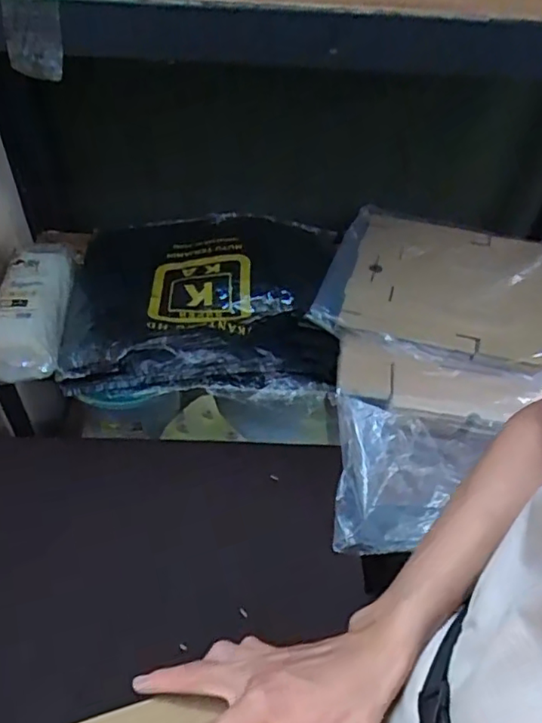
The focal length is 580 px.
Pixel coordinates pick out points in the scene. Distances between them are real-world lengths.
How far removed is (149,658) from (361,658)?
1.253 feet

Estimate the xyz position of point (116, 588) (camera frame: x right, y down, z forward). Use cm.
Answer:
(-18.4, 27.1, 70.5)

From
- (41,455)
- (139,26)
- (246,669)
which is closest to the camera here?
(246,669)

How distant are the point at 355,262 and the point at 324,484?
339 millimetres

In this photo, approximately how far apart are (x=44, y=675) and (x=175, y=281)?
0.535 m

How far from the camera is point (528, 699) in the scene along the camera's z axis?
0.305m

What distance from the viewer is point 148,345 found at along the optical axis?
76.8 centimetres

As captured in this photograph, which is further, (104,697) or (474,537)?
(104,697)

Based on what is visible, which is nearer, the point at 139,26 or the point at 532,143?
the point at 139,26

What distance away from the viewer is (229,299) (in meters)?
0.867

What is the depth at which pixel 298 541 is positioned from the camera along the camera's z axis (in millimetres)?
756

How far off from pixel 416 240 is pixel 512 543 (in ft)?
2.014

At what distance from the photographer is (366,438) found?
0.730 meters

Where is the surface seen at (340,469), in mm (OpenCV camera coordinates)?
(96, 149, 804)

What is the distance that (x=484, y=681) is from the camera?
33.9cm

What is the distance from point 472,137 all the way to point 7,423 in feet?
2.870

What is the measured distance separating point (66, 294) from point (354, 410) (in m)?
0.425

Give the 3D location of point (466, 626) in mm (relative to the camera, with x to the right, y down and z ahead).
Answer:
(132, 179, 395)

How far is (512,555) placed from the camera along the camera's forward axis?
1.270 feet

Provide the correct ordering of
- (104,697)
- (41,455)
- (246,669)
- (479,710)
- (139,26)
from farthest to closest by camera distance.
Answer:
(41,455) > (104,697) > (139,26) > (246,669) > (479,710)

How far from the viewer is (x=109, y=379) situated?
0.788 metres

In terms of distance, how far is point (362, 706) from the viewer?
38.7 centimetres

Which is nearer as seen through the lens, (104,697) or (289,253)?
(104,697)
